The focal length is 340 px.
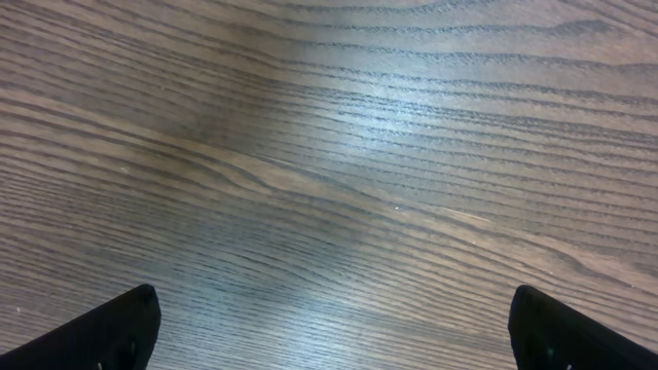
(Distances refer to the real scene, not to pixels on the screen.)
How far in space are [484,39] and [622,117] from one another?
0.095 meters

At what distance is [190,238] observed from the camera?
182 mm

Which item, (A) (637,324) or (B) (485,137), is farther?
(A) (637,324)

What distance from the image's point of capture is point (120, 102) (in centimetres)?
16.4

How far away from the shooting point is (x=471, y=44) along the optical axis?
173 mm

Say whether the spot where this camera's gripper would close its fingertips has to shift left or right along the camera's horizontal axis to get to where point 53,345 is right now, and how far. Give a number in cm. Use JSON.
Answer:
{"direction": "left", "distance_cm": 5.3}

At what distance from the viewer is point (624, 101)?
0.611 ft

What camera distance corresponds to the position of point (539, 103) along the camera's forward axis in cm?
18.2

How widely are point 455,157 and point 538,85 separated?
0.192ft

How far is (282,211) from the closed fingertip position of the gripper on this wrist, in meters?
0.094

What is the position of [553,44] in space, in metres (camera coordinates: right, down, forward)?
(0.119, -0.075, 0.176)

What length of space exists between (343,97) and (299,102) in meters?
0.023

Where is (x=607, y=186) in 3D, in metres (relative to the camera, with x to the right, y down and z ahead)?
(0.165, 0.000, 0.197)

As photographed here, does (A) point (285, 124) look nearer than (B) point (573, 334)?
No

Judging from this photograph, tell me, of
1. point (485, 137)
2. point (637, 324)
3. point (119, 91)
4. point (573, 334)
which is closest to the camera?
point (573, 334)

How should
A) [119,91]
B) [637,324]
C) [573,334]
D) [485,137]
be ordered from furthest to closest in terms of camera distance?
[637,324]
[485,137]
[119,91]
[573,334]

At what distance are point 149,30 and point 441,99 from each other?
15.0 centimetres

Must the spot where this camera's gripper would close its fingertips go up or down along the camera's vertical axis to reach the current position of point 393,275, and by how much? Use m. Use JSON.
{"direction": "down", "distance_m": 0.020}

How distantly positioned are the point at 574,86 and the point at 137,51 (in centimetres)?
22.9

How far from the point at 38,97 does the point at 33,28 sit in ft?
0.102

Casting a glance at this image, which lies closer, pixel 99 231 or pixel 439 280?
pixel 99 231

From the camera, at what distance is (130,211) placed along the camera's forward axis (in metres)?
0.176

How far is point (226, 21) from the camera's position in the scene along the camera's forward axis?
0.527 ft

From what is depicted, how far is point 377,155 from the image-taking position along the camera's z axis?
0.181 metres

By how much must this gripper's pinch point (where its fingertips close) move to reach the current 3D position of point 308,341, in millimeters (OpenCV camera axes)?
(-13, 61, 107)

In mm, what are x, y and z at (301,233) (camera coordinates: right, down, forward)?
(-16, 27, 187)

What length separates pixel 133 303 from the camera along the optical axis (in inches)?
3.38
